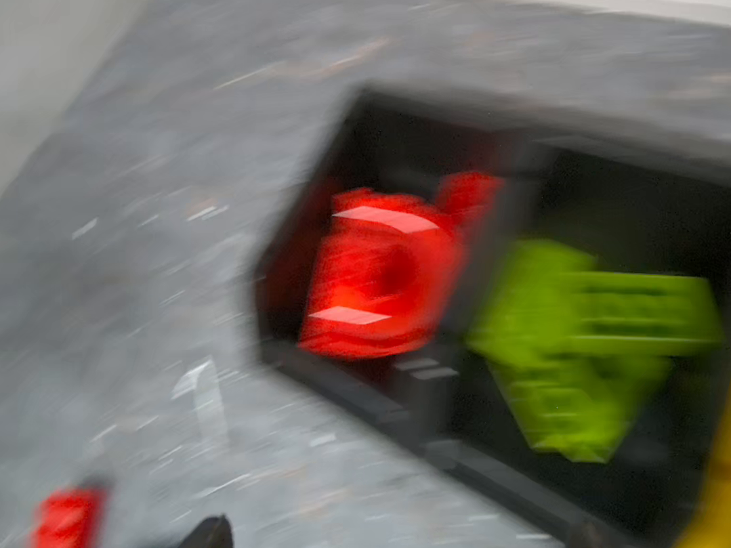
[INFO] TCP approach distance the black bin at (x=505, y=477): 0.092 m.
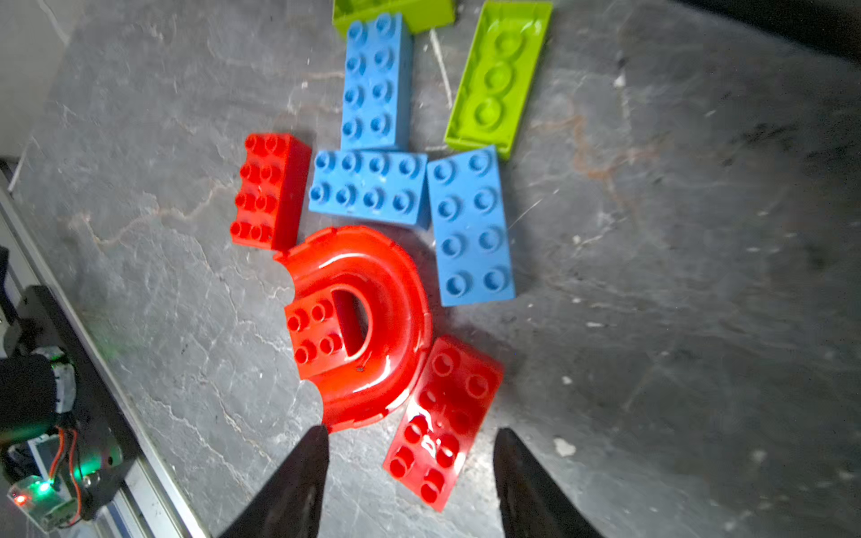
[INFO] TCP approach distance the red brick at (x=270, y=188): 0.115 m.
